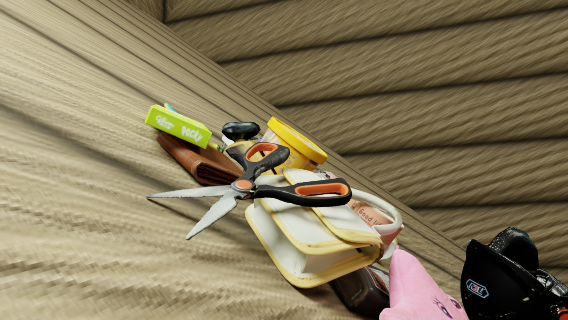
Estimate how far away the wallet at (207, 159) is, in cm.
58.7
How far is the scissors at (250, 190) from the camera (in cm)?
45.9
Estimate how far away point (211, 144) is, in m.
0.689
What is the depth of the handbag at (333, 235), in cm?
50.8
